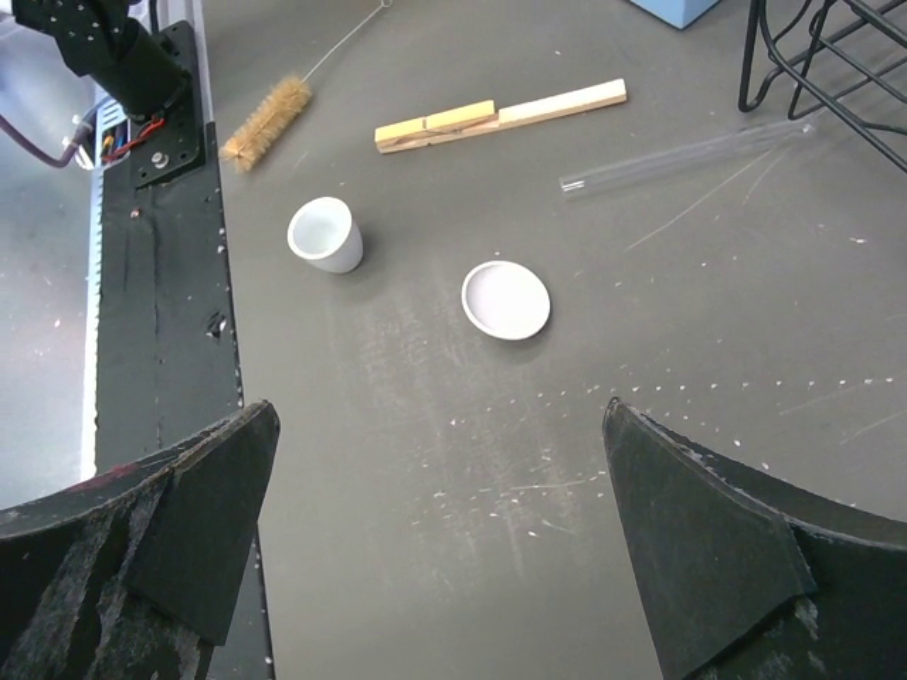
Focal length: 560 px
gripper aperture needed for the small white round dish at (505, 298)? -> I'd put it at 2.0 inches.
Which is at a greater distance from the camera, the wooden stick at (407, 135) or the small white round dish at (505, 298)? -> Probably the wooden stick.
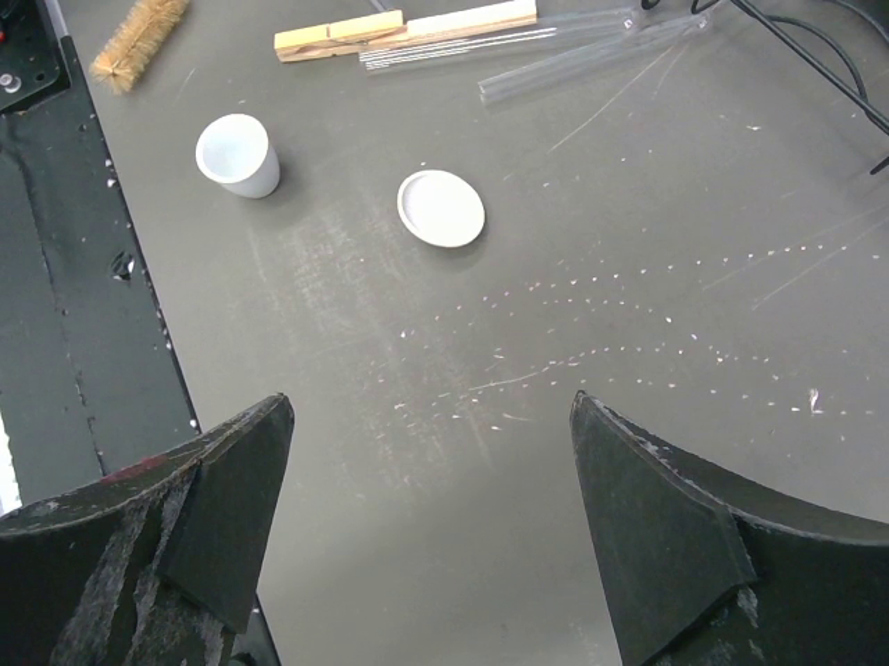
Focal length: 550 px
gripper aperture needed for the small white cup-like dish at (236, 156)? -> I'd put it at 1.7 inches.
